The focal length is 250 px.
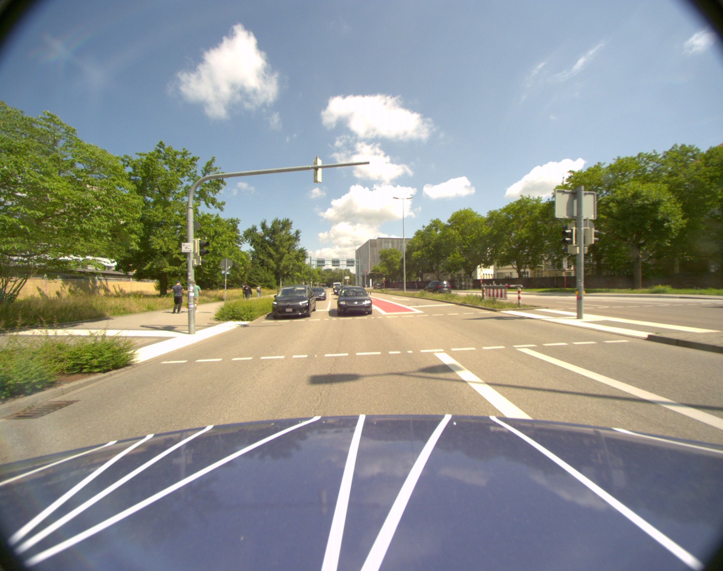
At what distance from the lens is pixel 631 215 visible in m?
22.4

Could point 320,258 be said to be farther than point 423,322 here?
Yes

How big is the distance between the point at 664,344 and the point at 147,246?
2835cm

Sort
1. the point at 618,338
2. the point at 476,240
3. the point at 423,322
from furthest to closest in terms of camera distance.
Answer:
the point at 476,240
the point at 423,322
the point at 618,338

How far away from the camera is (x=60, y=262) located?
13760 millimetres

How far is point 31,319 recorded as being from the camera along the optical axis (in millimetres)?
9907

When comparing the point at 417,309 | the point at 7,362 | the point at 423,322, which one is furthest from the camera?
the point at 417,309

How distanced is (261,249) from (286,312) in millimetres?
51264

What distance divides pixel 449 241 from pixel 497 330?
5048 centimetres

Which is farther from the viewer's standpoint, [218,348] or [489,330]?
[489,330]

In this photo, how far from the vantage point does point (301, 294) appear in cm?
1408

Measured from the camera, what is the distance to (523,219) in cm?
4659

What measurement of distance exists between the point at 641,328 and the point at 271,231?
61.9 m

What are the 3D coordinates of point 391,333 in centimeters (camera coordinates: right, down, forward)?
(96, 150, 855)

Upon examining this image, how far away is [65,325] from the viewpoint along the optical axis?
1002 cm

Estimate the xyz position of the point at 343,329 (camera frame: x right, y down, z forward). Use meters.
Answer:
(-0.73, 1.53, 9.48)

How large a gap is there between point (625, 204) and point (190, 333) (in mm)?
33966

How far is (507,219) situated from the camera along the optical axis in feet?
154

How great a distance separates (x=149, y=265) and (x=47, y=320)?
577 inches

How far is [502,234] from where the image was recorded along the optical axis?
44.8 m

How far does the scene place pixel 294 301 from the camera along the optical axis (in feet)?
39.3

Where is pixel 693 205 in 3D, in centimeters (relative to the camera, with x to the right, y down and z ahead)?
(4267, -1066, 3280)

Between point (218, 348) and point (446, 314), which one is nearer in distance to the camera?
point (218, 348)
